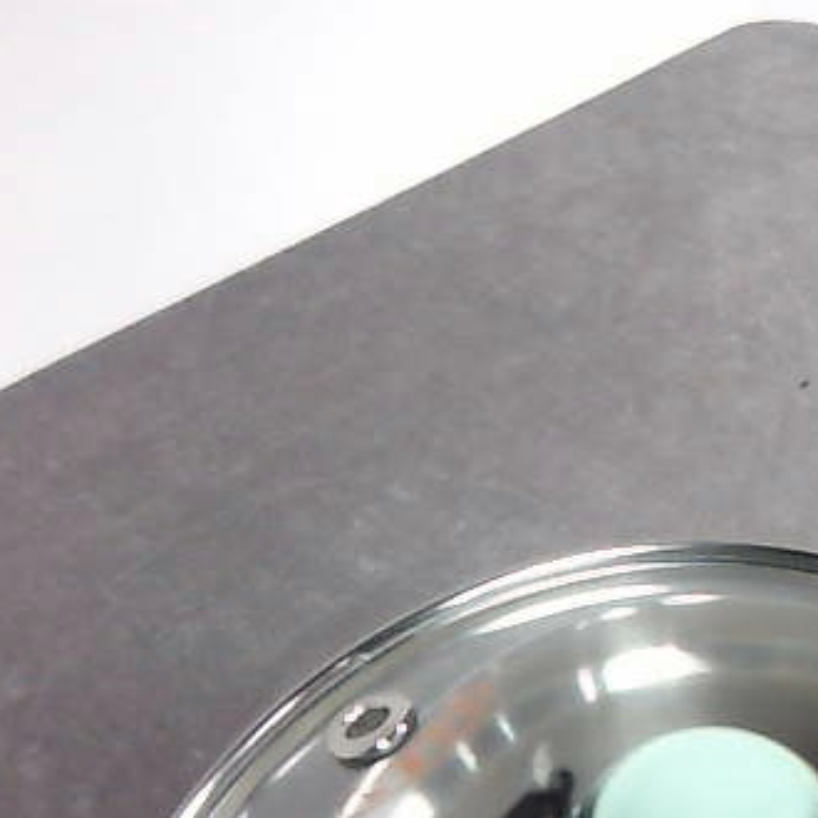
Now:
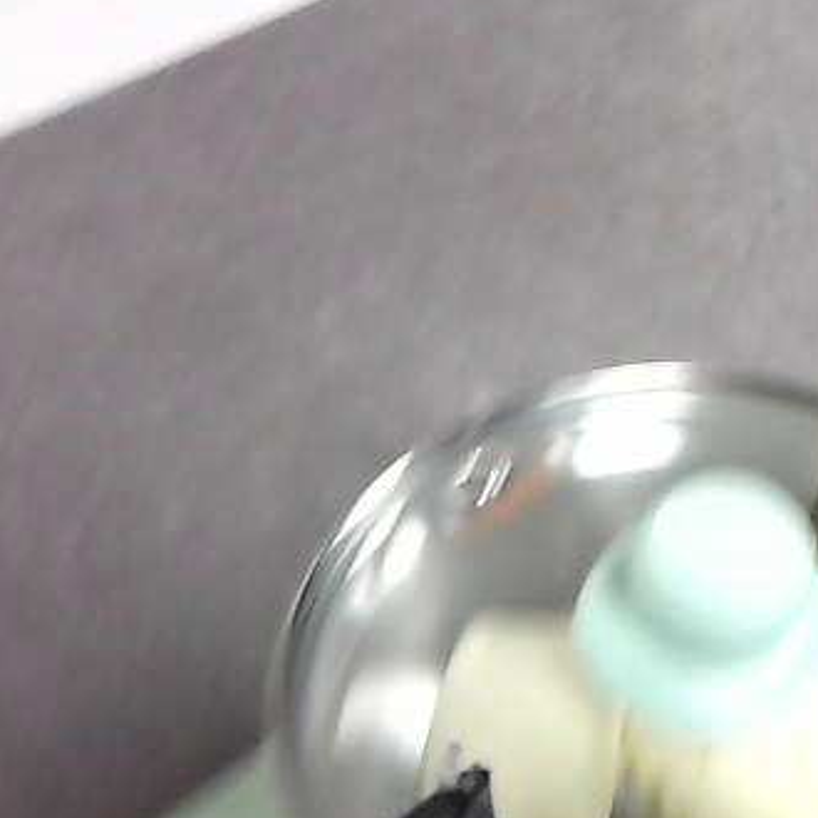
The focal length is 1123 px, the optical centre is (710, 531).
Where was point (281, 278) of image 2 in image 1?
[314, 492]
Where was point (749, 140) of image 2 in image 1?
[773, 321]
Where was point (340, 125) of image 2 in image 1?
[372, 338]
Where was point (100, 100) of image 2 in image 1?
[138, 331]
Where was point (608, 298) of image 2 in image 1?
[642, 488]
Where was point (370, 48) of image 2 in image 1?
[399, 263]
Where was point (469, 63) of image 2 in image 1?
[495, 269]
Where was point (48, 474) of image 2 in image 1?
[77, 712]
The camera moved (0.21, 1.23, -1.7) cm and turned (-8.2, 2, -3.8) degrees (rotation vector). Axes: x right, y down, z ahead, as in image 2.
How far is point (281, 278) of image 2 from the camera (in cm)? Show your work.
Same point in image 1: (314, 492)
Lens distortion: small
Without the rotation = (314, 492) rotated by (8.2, -2, 3.8) degrees = (271, 299)
Shift in y = 299 - 278 = 21 px
Pixels from centre = 299 - 531 = -232 px
Depth = (focal length × move down - pixels from centre × move ahead) / shift = (1123 × 1.23 - (-232) × (-1.7)) / 21 = (1381.29 - 394.4) / 21 = 986.89 / 21 = 47.0 cm
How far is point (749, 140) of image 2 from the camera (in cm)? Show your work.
Same point in image 1: (773, 321)
Lens distortion: small
Without the rotation = (773, 321) rotated by (8.2, -2, 3.8) degrees = (755, 153)
Shift in y = 153 - 140 = 13 px
Pixels from centre = 153 - 531 = -378 px
Depth = (focal length × move down - pixels from centre × move ahead) / shift = (1123 × 1.23 - (-378) × (-1.7)) / 13 = (1381.29 - 642.6) / 13 = 738.69 / 13 = 56.8 cm
